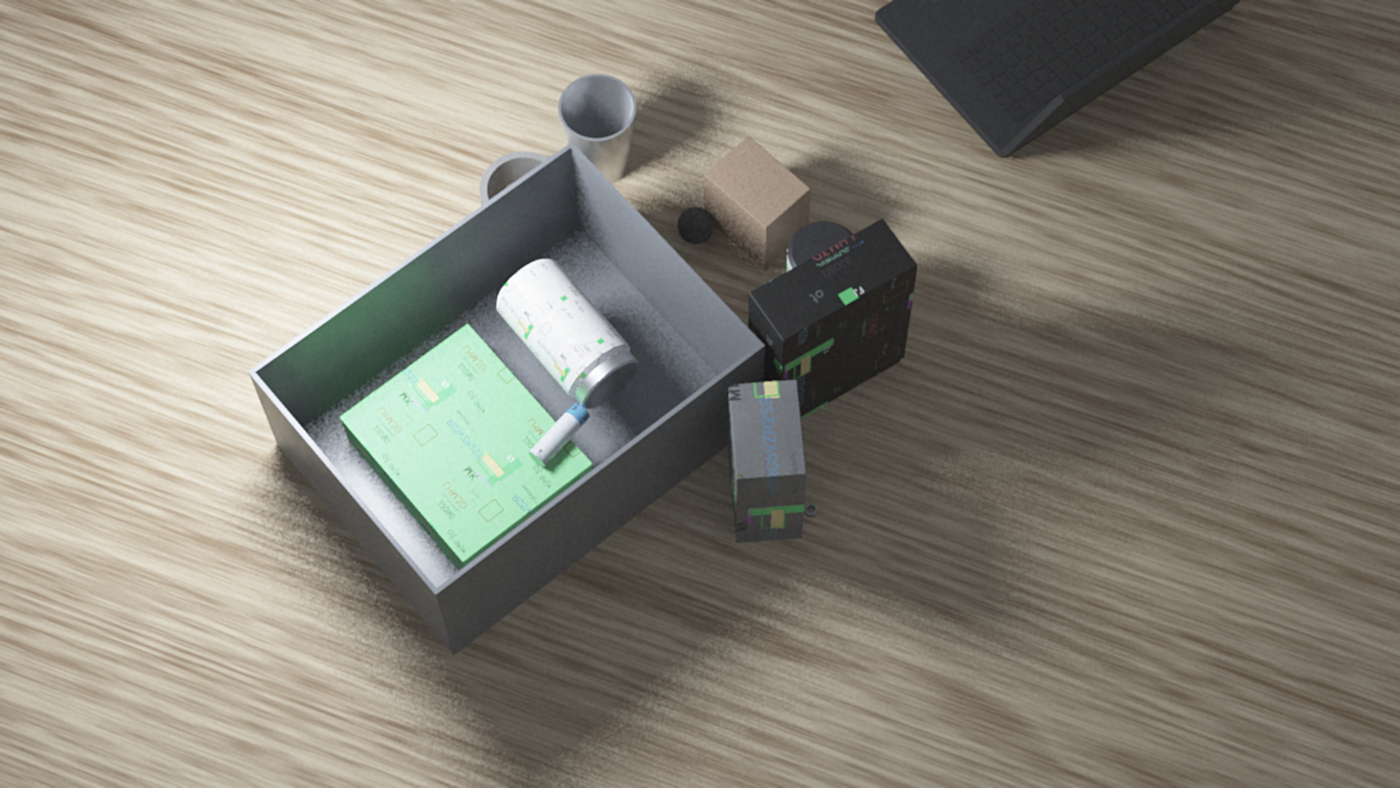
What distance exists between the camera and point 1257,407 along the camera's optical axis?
2567 millimetres

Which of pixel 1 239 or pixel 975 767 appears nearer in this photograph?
pixel 975 767

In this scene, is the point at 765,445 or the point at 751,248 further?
the point at 751,248

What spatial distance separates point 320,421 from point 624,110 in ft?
1.505

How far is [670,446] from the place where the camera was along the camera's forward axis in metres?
2.442

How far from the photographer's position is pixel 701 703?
95.93 inches

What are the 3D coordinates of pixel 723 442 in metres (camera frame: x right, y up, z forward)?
(0.024, -0.049, 2.539)

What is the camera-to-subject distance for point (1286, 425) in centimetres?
255.8

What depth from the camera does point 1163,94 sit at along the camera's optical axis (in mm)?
2730

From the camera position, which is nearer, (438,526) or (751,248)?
(438,526)

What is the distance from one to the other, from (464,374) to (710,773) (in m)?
0.474

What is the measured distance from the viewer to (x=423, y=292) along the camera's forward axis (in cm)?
252.5

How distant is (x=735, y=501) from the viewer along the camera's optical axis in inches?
95.90

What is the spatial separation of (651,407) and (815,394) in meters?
0.172

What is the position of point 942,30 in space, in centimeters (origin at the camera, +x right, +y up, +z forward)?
(26.8, 40.2, 275.4)

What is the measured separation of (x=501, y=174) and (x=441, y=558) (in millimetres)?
433

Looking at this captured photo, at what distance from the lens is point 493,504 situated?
2.463 metres

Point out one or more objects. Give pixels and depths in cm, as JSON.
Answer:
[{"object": "box", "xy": [461, 446], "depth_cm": 249.0}, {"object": "laptop", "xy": [1035, 54], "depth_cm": 273.9}]
